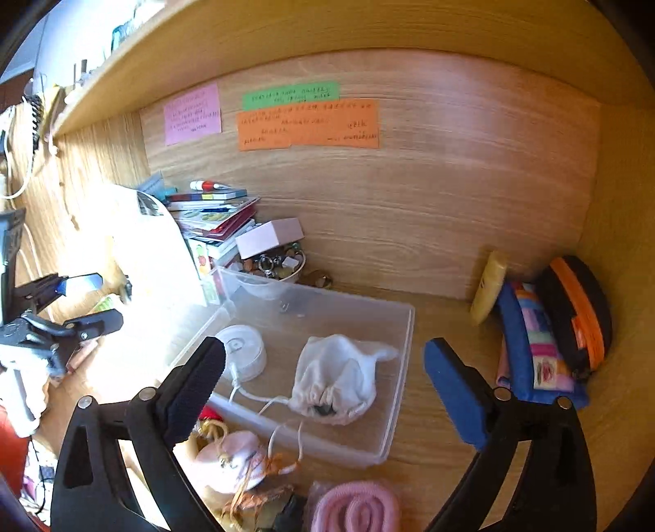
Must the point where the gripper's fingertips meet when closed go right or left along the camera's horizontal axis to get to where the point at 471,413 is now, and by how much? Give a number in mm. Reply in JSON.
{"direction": "right", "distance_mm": 46}

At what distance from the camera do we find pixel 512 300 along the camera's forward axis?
0.819 feet

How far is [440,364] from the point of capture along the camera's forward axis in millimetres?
89

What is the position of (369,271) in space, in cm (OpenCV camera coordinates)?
(7.0, -0.1, 38.5)

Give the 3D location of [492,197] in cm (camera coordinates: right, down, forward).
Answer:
(21.3, -9.4, 25.7)

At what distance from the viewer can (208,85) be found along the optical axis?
0.936ft

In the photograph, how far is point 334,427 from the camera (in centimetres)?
21.4

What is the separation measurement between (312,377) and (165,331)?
259mm

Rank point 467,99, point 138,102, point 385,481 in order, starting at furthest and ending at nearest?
point 138,102 → point 467,99 → point 385,481

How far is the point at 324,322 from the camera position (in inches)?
11.99

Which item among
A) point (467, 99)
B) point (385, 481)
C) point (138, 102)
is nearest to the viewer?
point (385, 481)

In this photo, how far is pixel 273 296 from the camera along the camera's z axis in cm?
33.4

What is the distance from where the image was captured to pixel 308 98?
26.8cm

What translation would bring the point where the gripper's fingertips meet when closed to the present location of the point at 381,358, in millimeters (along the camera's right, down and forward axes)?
(52, 43, 90)

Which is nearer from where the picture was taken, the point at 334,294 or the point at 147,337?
the point at 334,294

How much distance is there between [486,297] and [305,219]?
282mm

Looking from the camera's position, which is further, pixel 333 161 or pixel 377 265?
pixel 377 265

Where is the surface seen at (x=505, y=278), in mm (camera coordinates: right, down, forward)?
(253, 9, 286)

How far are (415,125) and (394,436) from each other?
33.8 cm

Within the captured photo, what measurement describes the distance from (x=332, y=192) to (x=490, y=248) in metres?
0.236

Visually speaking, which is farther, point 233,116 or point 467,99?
point 233,116

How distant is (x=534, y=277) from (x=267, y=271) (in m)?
0.395

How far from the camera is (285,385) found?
0.255m

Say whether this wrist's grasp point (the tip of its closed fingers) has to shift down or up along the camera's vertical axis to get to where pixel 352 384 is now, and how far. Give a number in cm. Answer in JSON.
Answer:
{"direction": "down", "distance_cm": 6.0}

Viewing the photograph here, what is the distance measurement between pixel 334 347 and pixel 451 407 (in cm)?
16.5

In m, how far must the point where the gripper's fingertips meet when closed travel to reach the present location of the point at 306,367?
0.117

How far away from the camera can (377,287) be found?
15.52 inches
